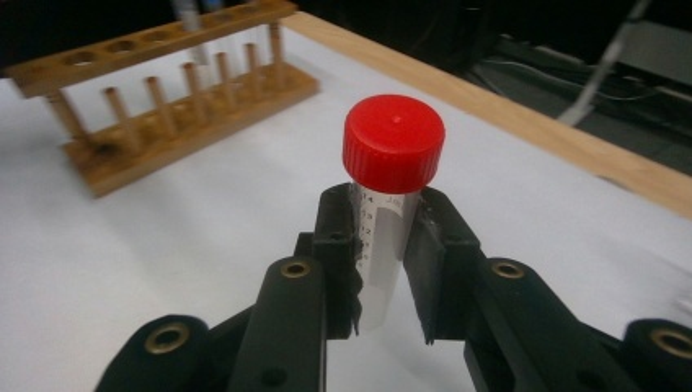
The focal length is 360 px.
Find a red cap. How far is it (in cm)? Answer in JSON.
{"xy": [395, 126], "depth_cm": 6.0}
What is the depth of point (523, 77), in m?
1.727
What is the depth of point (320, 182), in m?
0.303
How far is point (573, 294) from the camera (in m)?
0.237
